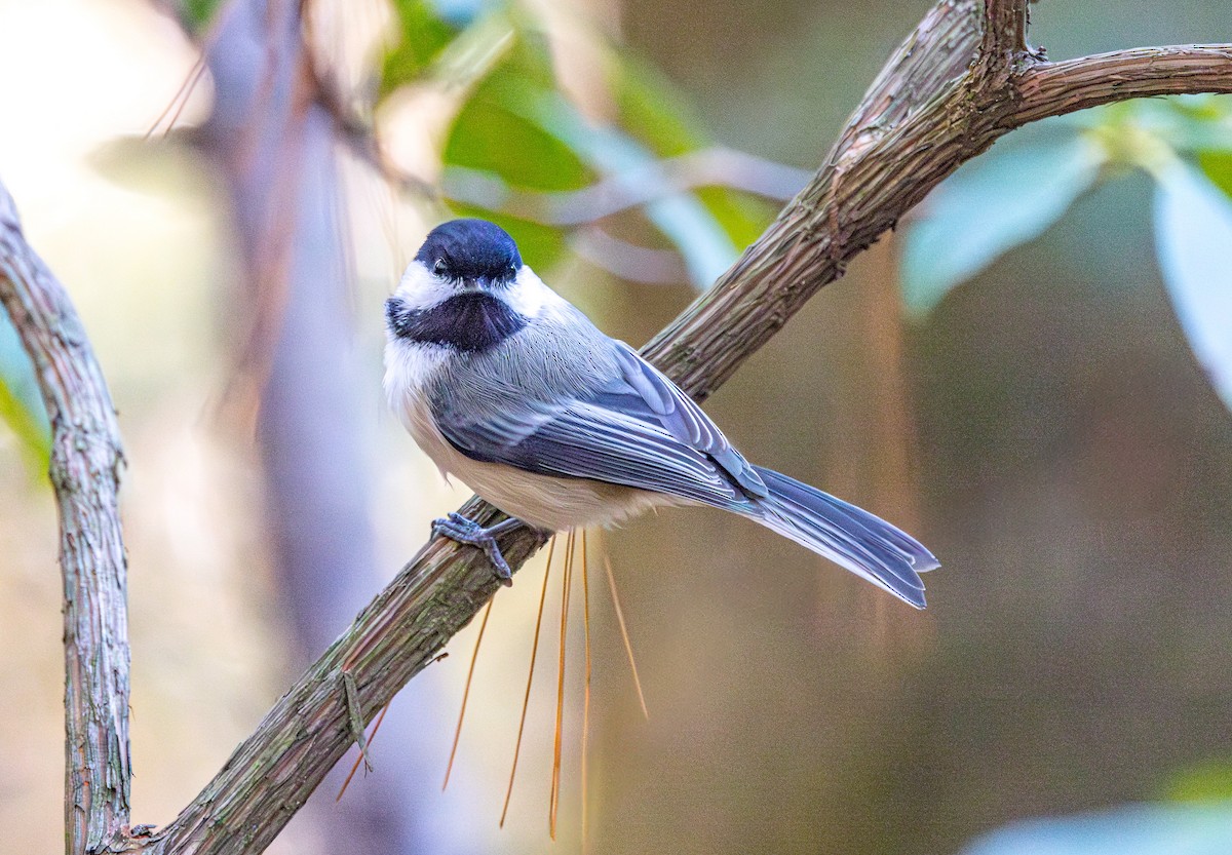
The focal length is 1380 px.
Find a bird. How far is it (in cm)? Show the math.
Location: (581, 420)
Opposite edges: (384, 312), (922, 597)
Apparent size = √((922 − 384)² + (597 − 312)²) = 609 px
True size ≈ 12.0 cm
Depth = focal length × true size ÷ apparent size = 1380 × 12.0 ÷ 609 = 27.2 cm
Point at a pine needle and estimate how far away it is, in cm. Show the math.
Location: (560, 689)
Opposite edges: (552, 837), (572, 529)
Apparent size = √((572 − 552)² + (837 − 529)²) = 309 px
True size ≈ 4.7 cm
Depth = focal length × true size ÷ apparent size = 1380 × 4.7 ÷ 309 = 21.0 cm
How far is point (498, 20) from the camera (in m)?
0.29
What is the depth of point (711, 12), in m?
0.35
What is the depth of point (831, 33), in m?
0.34
